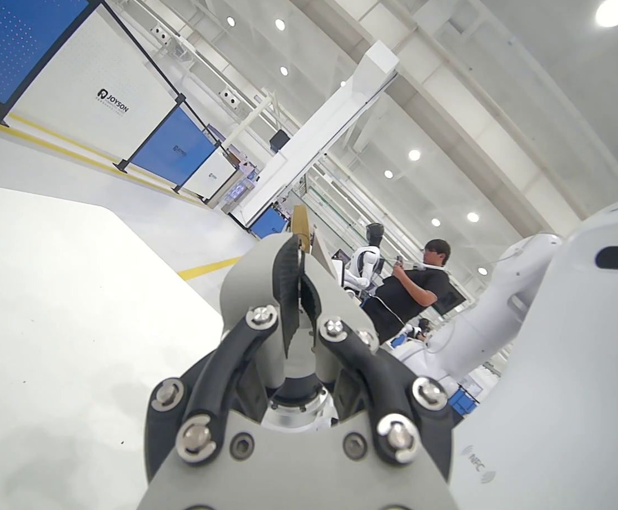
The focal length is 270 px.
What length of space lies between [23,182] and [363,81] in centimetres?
407.4

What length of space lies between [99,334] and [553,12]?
3822mm

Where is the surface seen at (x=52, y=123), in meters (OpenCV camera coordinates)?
(-2.142, -1.103, 2.058)

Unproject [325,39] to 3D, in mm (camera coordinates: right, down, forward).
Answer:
(277, -3611, 4350)

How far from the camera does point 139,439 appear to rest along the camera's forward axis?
28.0cm

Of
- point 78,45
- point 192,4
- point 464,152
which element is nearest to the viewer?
point 78,45

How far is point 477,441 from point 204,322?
53.1 cm

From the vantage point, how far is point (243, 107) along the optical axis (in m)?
5.977

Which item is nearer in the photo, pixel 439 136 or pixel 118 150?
pixel 118 150

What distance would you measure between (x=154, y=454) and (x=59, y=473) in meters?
0.260

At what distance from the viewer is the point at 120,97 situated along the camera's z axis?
242.3 centimetres

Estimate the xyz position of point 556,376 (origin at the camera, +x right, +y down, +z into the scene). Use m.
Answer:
(0.212, 0.104, 0.211)

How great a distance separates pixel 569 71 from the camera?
2.396 meters

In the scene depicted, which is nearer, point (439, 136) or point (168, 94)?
point (168, 94)

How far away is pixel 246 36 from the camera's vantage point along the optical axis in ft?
18.357

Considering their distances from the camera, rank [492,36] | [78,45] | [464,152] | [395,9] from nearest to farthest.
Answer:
[78,45]
[492,36]
[395,9]
[464,152]

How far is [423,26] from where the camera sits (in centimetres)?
319.8

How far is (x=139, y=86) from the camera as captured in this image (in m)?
2.493

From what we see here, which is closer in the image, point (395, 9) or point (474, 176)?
point (395, 9)

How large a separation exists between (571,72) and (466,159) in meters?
1.956

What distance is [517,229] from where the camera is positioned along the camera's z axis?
4.736m

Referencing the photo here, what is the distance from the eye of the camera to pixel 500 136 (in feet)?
11.661

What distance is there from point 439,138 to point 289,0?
3387 mm
